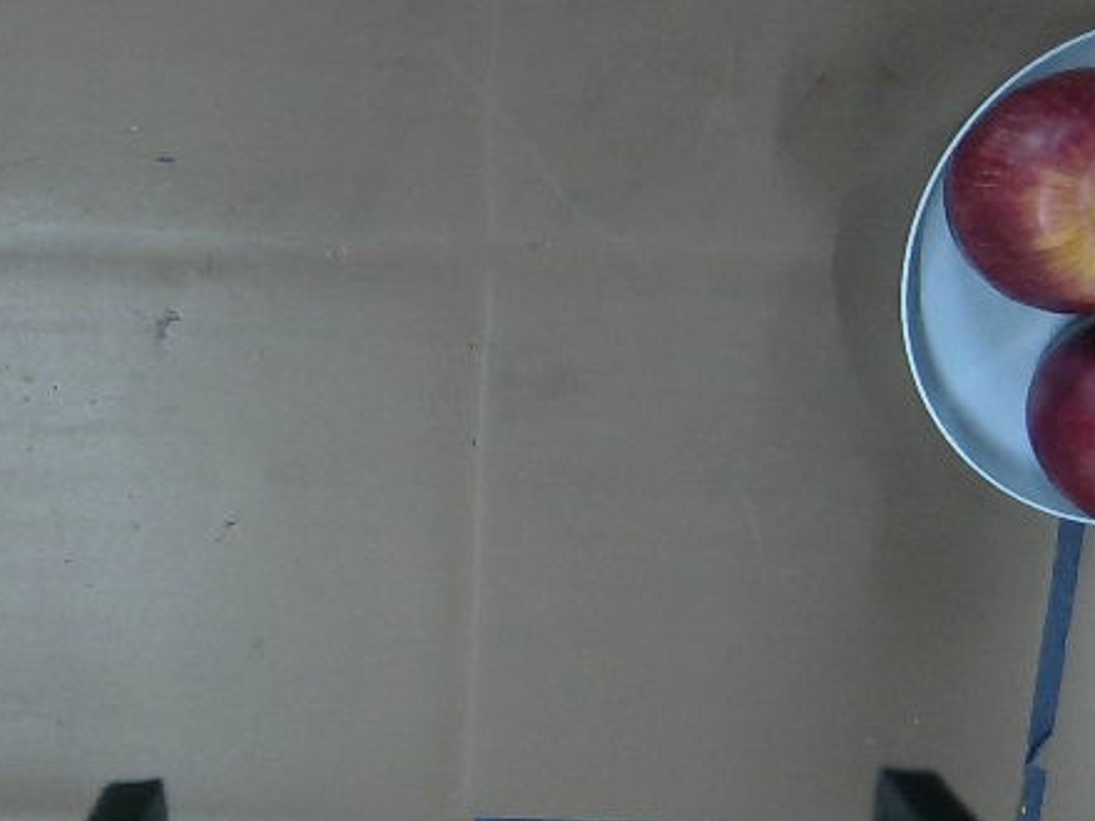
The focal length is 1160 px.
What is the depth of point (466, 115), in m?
0.425
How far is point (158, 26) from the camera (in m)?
0.421
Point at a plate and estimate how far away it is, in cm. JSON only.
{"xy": [974, 342], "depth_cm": 42.8}
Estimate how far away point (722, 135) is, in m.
0.425
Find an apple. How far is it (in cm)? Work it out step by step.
Position in the image: (1083, 180)
Edge pixels: (1082, 68), (1082, 312)
Size in pixels = 312 - 68 = 244 px
Real size ≈ 7.8 cm
Depth = focal length × real size / size in pixels = 1160 × 7.8 / 244 = 37.1 cm
